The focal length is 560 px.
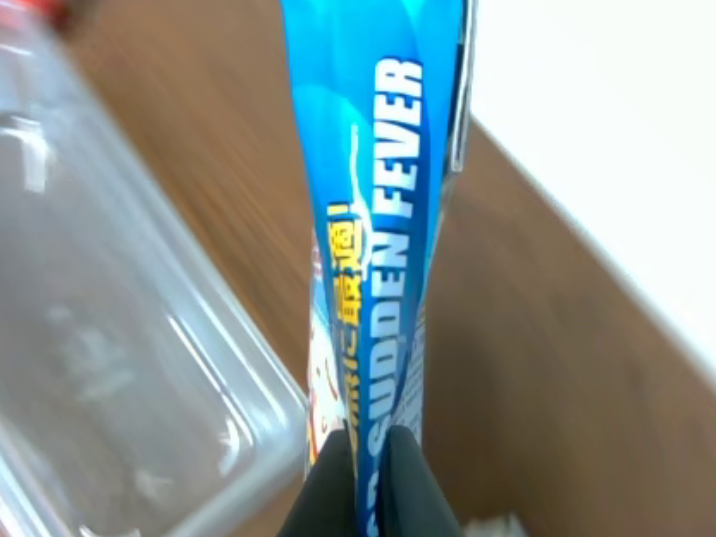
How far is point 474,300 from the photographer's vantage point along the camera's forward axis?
488 millimetres

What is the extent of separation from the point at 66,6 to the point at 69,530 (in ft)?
1.322

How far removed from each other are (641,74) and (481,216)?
0.591 feet

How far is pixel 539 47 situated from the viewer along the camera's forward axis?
1.520 feet

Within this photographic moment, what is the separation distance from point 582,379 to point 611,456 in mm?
68

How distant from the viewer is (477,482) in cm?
41.7

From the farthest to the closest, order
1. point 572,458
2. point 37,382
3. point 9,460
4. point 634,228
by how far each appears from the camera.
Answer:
point 634,228 → point 572,458 → point 37,382 → point 9,460

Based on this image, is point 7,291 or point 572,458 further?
point 572,458

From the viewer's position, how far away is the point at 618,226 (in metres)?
0.498

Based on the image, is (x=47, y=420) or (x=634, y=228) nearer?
(x=47, y=420)

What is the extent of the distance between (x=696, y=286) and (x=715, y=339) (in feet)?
0.191

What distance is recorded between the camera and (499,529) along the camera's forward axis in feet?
1.336

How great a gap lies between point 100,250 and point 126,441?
131mm

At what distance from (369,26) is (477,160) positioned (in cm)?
50.5

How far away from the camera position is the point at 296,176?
18.74 inches

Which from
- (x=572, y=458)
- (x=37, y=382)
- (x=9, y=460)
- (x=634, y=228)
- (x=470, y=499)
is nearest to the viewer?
(x=9, y=460)

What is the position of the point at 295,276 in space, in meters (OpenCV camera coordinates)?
(-0.048, 0.006, 0.435)

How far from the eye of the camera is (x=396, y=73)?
8.0 centimetres

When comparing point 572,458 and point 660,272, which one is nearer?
point 572,458

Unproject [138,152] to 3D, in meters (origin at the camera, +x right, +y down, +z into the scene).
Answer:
(-0.168, -0.089, 0.431)

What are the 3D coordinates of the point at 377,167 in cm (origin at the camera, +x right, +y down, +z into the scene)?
(0.3, -1.4, 8.0)

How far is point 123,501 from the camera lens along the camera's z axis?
0.329m

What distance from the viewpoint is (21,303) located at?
0.355 meters
